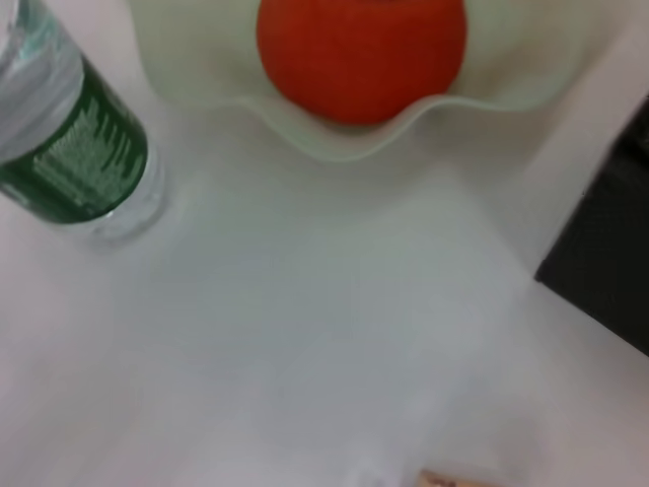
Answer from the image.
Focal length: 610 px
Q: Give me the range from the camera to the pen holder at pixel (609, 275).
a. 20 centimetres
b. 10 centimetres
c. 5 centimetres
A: a
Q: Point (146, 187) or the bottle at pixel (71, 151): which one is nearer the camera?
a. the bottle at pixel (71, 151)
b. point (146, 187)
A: a
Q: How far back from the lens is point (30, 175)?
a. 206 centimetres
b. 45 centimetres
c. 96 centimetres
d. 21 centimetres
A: d
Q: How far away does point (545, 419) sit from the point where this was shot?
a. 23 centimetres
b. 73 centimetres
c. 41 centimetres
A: a
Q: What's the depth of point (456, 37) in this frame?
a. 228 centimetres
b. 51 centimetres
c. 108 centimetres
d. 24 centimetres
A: d
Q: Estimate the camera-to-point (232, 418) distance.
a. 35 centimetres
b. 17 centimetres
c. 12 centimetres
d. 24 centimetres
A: d
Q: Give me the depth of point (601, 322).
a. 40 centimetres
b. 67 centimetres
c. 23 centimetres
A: c
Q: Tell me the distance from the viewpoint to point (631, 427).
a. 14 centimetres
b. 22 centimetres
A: b
